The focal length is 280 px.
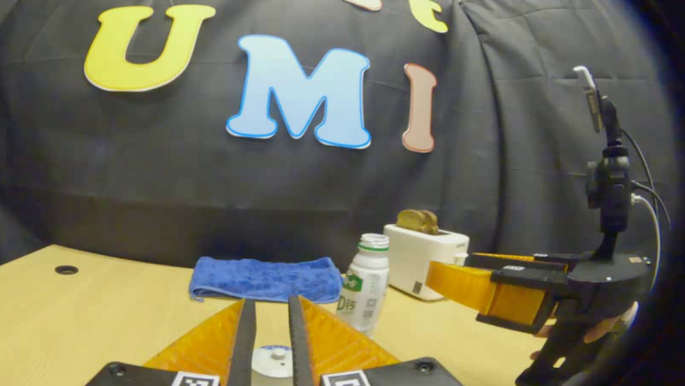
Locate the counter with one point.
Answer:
[61,329]

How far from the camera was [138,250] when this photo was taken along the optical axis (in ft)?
1.727

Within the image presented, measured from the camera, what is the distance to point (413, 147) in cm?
80.2

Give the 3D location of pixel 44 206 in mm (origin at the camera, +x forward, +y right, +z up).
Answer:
(369, -736, -58)

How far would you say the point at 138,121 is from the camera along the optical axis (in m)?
0.484

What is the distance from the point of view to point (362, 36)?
2.467ft

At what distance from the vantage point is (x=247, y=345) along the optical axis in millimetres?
89

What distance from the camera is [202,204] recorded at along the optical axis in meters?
0.573

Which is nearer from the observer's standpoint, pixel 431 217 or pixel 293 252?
pixel 431 217

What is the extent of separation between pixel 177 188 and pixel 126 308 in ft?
1.114

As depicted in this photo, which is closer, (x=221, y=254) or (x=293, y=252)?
(x=221, y=254)

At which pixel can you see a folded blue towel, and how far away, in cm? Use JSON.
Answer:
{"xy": [266, 278], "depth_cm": 56.0}

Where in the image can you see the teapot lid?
[272, 365]

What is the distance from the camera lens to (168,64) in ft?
1.619

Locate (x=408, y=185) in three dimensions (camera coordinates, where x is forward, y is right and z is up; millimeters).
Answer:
(809, 202, 24)

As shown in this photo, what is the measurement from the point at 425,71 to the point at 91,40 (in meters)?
1.057

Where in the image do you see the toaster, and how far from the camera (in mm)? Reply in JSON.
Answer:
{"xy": [424, 257], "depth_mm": 586}

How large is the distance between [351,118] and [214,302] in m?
0.611

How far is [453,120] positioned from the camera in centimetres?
87.8

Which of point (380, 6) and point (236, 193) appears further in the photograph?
point (380, 6)

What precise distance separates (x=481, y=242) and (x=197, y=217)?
951mm
